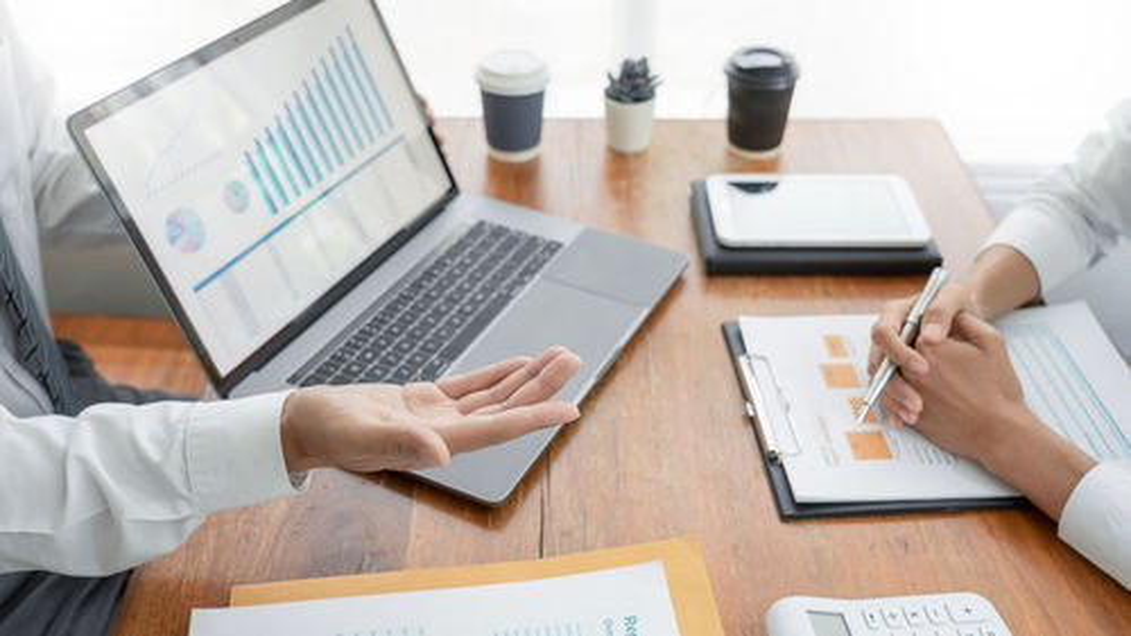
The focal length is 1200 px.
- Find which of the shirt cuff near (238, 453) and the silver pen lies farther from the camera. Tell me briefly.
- The silver pen lies farther out.
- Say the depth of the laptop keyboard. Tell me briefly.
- 1.015 meters.
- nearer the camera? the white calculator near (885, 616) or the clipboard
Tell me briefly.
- Going with the white calculator.
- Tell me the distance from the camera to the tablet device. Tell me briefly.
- 1.124 meters or so.
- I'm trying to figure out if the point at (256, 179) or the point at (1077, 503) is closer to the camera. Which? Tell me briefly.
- The point at (1077, 503) is the nearer one.
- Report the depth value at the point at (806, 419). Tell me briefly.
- About 0.922 meters.
